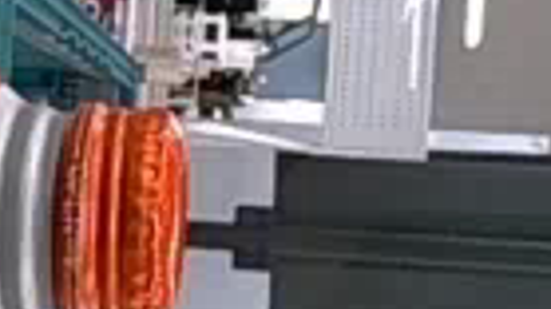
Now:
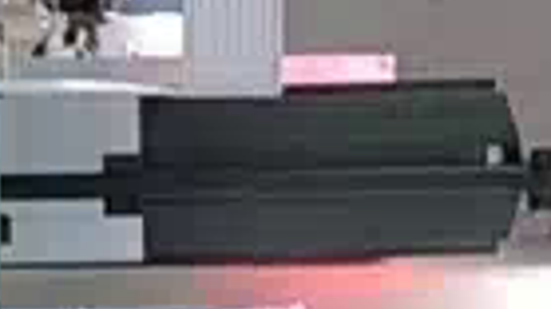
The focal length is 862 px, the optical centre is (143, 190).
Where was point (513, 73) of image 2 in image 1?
out of view
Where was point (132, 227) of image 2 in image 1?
[259, 285]
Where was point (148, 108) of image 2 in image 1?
[284, 163]
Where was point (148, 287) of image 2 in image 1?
out of view
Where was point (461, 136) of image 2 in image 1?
out of view
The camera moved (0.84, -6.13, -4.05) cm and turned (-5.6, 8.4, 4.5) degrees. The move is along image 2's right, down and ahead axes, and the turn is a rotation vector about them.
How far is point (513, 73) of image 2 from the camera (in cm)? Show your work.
In image 1: out of view, so can't triangulate
Depth ≈ 350.2 cm
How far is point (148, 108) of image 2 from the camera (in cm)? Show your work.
In image 1: (284, 163)
Lens distortion: small
Corrected for the turn = (284, 163) rotated by (5.6, -8.4, -4.5) degrees = (151, 73)
Disparity in y = 73 - 108 = -35 px
Pixels from centre = 73 - 190 = -117 px
Depth = (focal length × move down - pixels from centre × move ahead) / disparity = (862 × (-6.13) - (-117) × (-4.05)) / (-35) = (-5284.06 - 473.85) / (-35) = -5757.91 / (-35) = 164.5 cm
